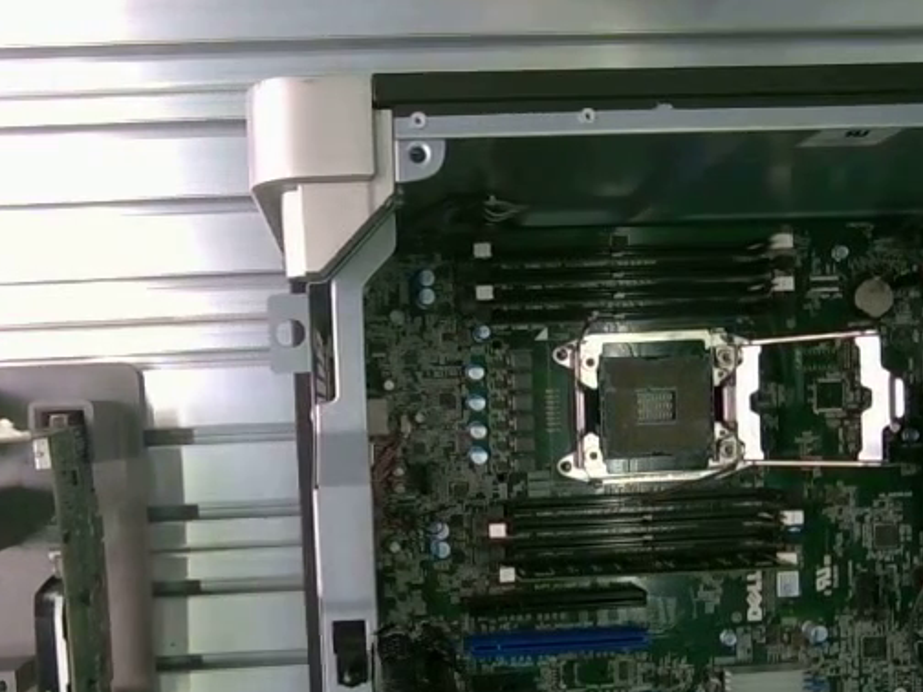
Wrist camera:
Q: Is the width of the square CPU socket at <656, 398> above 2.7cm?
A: yep
